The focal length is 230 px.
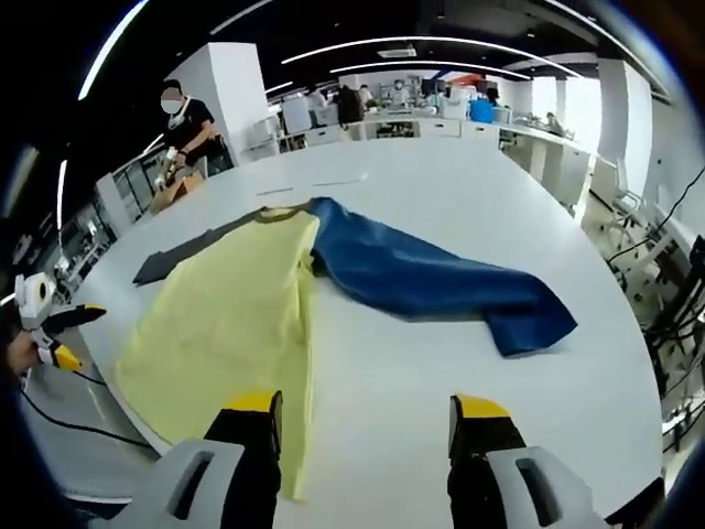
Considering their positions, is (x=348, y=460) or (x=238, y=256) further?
(x=238, y=256)

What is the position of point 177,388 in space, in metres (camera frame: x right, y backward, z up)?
(-0.194, -0.170, -0.109)

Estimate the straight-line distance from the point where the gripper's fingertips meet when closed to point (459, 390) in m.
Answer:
0.07

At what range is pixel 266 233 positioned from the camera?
33.6 centimetres

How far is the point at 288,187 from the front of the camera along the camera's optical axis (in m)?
0.53

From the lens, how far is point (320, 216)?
35.6 centimetres

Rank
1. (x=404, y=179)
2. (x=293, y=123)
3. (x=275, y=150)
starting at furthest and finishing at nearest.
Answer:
(x=275, y=150), (x=293, y=123), (x=404, y=179)

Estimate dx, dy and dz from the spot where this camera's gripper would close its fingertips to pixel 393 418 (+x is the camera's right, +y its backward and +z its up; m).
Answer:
(0.011, -0.014, -0.037)

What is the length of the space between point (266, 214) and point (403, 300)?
0.34 metres

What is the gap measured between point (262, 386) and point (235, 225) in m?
0.37

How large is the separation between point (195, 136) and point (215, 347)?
172.3 centimetres

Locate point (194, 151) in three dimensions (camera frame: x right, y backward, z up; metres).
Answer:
(-1.165, -1.102, 0.930)

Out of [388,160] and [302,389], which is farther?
[388,160]

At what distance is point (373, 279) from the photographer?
238mm

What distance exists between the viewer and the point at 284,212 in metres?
0.40

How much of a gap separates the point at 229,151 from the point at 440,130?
7.747 feet

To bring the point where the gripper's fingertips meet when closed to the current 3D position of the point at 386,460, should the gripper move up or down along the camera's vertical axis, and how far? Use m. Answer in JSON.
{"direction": "down", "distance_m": 0.060}

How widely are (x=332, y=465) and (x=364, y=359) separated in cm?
8.7

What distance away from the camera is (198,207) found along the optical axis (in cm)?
62.9

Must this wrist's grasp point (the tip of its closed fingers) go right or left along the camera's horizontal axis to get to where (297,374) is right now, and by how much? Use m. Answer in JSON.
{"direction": "left", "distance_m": 0.062}

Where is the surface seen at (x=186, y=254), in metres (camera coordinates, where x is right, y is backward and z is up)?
(-0.361, -0.377, 0.064)

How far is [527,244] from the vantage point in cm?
24.8

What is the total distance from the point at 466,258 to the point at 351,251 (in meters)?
0.14

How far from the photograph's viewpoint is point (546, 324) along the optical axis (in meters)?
0.16

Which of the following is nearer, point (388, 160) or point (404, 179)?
point (404, 179)

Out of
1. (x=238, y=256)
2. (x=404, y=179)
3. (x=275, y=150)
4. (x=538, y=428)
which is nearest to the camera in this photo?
(x=538, y=428)

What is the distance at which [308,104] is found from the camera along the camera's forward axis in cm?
187.0
